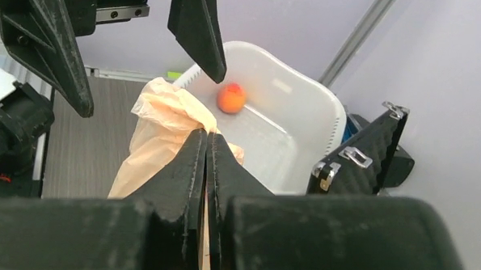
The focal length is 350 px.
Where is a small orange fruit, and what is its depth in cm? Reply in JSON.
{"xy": [230, 94], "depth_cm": 76.6}
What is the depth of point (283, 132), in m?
0.80
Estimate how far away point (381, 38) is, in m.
0.88
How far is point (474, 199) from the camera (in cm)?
64.2
